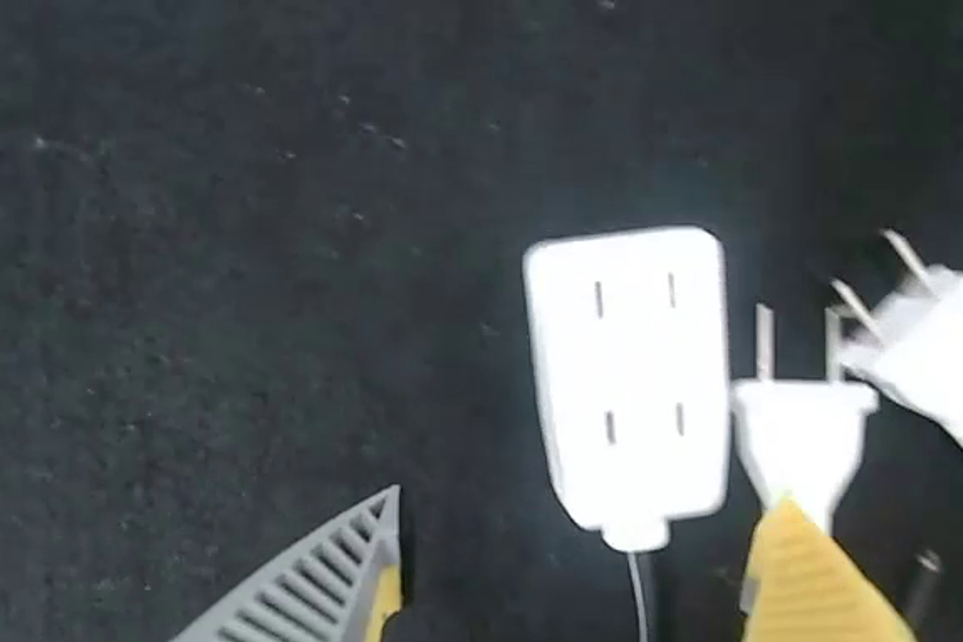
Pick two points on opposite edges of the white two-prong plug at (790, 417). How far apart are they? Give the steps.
Physical span ≈ 2.4 cm
Opposite edges: (732, 399), (863, 440)
Apparent span = sqrt((863 - 732)^2 + (440 - 399)^2) = 137 px
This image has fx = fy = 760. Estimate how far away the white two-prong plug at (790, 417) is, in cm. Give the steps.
Depth = focal length * physical span / apparent span = 760 * 2.4 / 137 = 13.3 cm
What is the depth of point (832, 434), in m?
0.133
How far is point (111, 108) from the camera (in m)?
0.130
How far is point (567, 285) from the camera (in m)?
0.124
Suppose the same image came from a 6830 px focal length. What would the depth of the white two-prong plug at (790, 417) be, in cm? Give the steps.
Depth = focal length * physical span / apparent span = 6830 * 2.4 / 137 = 119.6 cm
